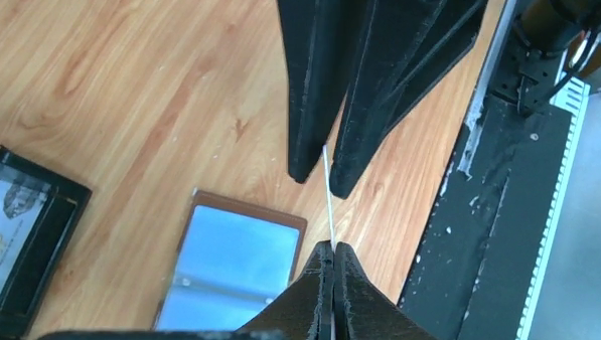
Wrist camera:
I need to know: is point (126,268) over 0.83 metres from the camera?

no

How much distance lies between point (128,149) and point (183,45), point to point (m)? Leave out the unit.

0.119

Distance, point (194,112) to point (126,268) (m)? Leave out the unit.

0.155

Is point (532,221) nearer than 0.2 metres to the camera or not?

no

